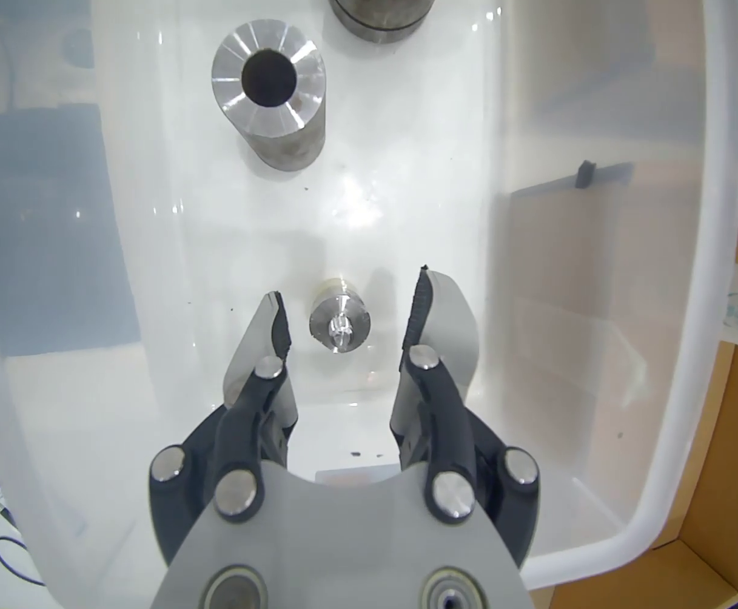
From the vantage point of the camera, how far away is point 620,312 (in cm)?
10.0

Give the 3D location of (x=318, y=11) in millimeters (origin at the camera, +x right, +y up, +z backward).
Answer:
(-25, 142, -127)

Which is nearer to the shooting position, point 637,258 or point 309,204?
point 637,258

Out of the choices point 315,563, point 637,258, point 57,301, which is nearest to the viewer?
point 315,563

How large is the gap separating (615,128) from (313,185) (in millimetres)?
125

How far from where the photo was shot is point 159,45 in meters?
0.121

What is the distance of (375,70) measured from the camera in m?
0.137

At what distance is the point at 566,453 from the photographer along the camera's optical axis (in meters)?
0.129

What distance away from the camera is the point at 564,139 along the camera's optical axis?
113 millimetres

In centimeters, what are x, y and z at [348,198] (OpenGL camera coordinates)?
(-1.1, 5.6, -14.9)

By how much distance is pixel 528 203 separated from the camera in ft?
0.452

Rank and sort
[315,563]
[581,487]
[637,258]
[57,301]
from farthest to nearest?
[57,301]
[581,487]
[637,258]
[315,563]

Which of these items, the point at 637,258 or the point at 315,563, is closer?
the point at 315,563

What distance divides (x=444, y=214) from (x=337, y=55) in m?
0.095

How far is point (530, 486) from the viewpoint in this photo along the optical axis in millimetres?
66

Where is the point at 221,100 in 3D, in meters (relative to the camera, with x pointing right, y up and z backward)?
(-0.049, 0.068, -0.089)

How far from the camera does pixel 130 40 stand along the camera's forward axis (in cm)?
11.7

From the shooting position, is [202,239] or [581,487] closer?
[581,487]

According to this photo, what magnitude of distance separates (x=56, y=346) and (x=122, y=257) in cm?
6.9

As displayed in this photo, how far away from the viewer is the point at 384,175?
0.149 meters

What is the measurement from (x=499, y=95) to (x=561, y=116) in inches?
1.79

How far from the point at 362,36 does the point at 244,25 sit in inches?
2.62
